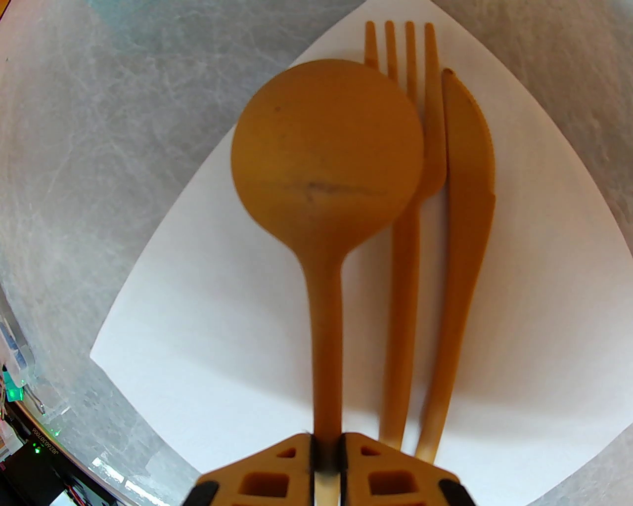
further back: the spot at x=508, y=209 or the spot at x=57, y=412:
spot at x=57, y=412
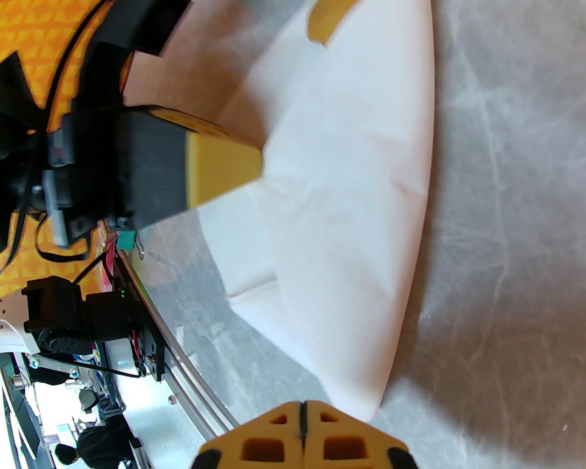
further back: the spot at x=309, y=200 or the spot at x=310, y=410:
spot at x=309, y=200
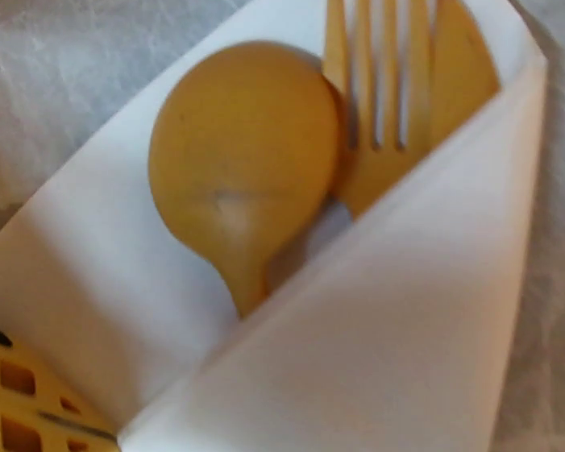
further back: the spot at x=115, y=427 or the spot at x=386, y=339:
spot at x=115, y=427
